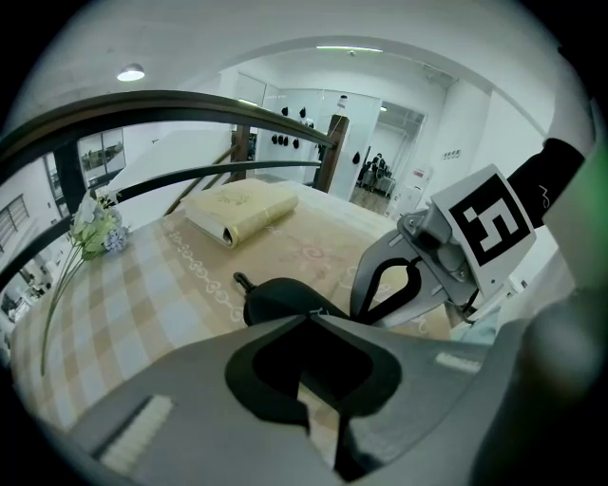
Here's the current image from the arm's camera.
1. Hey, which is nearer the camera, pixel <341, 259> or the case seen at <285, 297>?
case seen at <285, 297>
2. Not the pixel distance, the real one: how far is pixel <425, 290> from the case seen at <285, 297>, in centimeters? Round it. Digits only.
13
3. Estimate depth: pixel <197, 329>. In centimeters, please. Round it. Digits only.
11
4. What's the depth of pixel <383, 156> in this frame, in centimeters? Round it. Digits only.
369
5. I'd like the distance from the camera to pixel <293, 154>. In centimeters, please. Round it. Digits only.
315
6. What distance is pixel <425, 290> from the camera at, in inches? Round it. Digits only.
4
